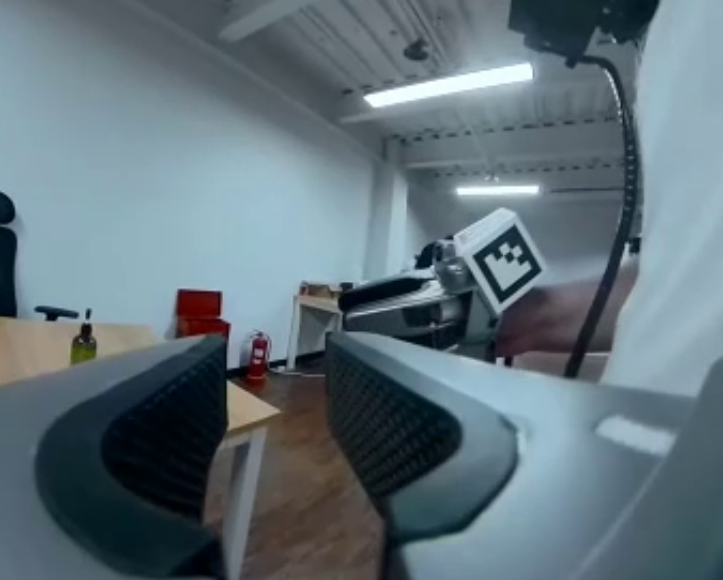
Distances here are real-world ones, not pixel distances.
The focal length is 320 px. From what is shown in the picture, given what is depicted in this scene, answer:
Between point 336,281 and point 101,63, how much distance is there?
2.726 meters

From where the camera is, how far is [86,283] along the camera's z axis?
1.254m

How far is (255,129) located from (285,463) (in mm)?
2010

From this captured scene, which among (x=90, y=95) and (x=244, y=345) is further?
(x=244, y=345)

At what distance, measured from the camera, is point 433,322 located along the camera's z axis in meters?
0.302

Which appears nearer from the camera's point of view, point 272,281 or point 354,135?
point 272,281

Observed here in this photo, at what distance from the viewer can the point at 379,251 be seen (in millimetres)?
3878

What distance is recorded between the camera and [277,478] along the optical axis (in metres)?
1.365

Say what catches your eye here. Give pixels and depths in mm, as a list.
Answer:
- bottle [80,341]: 480 mm

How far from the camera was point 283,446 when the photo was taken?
162.0 centimetres

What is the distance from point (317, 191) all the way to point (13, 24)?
8.118ft

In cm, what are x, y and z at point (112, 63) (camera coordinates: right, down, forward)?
(-119.9, -103.9, 99.8)

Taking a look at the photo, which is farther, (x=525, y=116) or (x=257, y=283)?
(x=525, y=116)

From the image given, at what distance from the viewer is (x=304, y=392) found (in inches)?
92.23

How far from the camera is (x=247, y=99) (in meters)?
1.818

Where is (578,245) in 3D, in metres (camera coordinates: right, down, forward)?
(2.839, -0.422, 4.024)

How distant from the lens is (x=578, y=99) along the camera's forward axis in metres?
2.406

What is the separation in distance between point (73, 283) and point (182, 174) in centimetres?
84.0
